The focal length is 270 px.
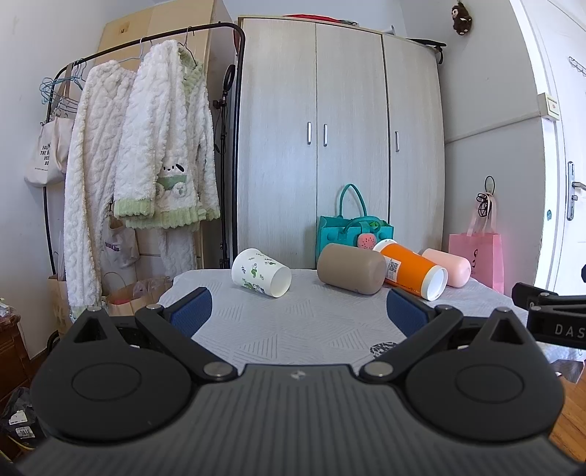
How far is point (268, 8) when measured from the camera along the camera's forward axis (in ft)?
4.86

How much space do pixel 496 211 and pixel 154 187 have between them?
1.23 metres

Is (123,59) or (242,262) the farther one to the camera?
(123,59)

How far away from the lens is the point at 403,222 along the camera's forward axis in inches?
48.82

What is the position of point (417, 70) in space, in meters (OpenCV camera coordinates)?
(0.636, -0.813, 1.161)

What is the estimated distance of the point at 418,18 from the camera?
4.312 ft

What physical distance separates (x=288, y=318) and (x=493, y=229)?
3.224 ft

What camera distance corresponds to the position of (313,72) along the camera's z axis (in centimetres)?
108.6

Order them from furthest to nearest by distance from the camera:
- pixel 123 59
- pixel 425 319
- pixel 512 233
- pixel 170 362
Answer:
pixel 123 59 > pixel 512 233 > pixel 425 319 > pixel 170 362

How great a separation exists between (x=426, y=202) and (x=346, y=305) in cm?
105.9

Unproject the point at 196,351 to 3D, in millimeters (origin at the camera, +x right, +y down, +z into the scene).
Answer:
(-28, 35, 67)

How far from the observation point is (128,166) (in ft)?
2.04

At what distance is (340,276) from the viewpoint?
1.459 feet

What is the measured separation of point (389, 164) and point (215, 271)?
0.96 meters

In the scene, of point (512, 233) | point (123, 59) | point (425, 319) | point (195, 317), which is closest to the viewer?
point (425, 319)

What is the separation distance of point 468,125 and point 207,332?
1.34 metres

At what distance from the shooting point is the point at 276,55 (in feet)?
3.43

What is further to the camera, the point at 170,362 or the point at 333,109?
the point at 333,109

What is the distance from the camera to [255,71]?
1.04 meters

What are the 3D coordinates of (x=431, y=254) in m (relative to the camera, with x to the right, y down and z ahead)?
(0.271, 0.056, 0.497)

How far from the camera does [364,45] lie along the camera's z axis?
110.2cm

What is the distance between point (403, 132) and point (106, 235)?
1496mm
